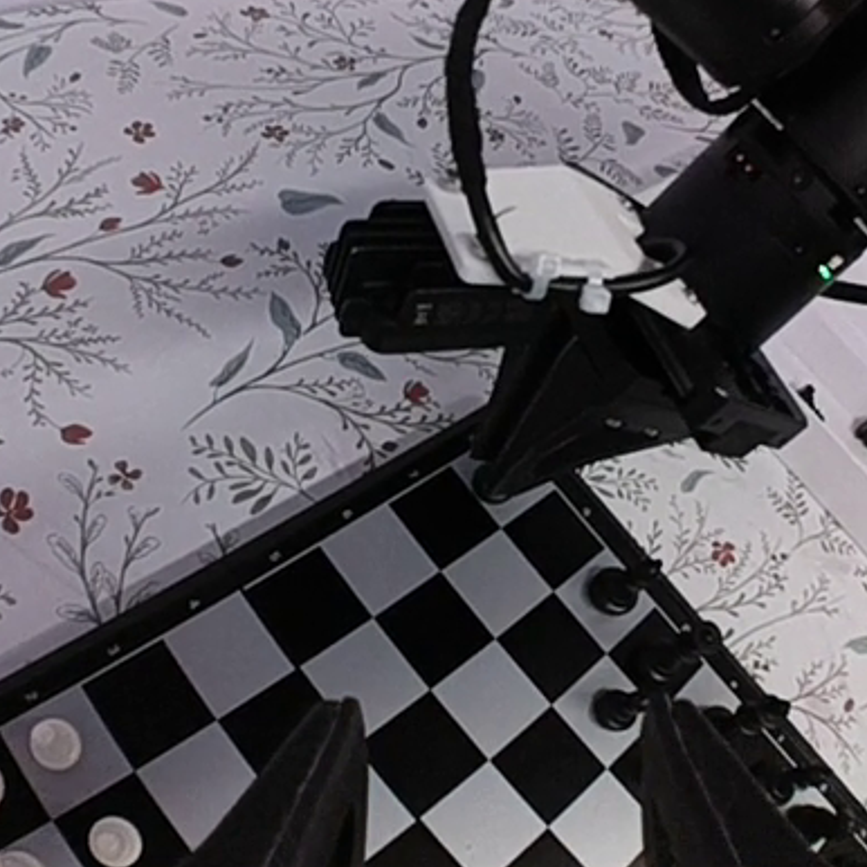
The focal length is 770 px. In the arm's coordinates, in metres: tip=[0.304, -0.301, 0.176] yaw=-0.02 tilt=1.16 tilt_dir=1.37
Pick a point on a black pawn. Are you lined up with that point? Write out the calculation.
Black pawn: at (616, 587)
Where the gripper would land if lowered straight down: (314, 805)
Gap right in the picture ≈ 0.105 m
Gap up in the picture ≈ 0.088 m
Picture right, in the arm's axes = (cos(yaw), sin(yaw)) = (cos(-0.02), sin(-0.02)) = (1.000, -0.020)
Picture up, in the arm's axes = (-sin(yaw), cos(yaw)) = (0.020, 1.000)
Move = gap right × picture right + gap up × picture up = 0.105 × (1.000, -0.020) + 0.088 × (0.020, 1.000) = (0.107, 0.086) m
Target = tip + move = (0.304, -0.301) + (0.107, 0.086) = (0.411, -0.215) m
Distance to move = √(0.107² + 0.086²) = 0.137 m
Lined up (within 0.02 m)? 0.137 ≥ 0.02, so no
